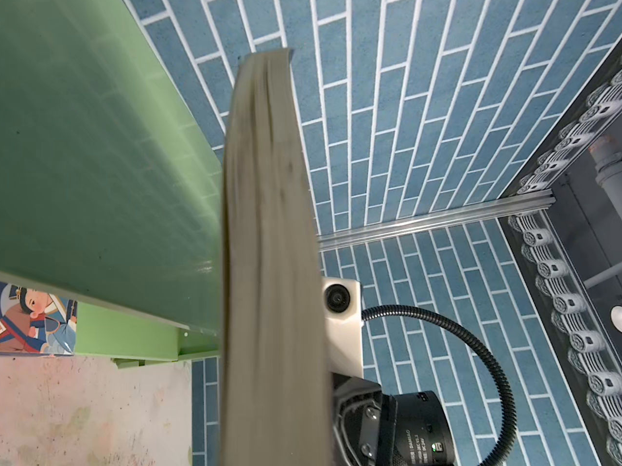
As for the surface at (577, 431) and the surface at (211, 54), the farther away is the surface at (577, 431).
As for the surface at (424, 241) and the surface at (4, 195), the farther away is the surface at (424, 241).
The camera sees the surface at (435, 78) at a depth of 54.6 centimetres.
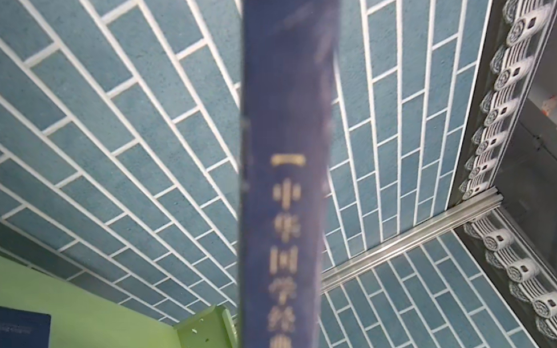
As for the surface at (424, 230) and the surface at (3, 186), the farther away is the surface at (424, 230).
As for the surface at (191, 96) and the surface at (107, 291), the farther away is the surface at (107, 291).
The camera sees the surface at (122, 5) at a depth of 36.9 centimetres.
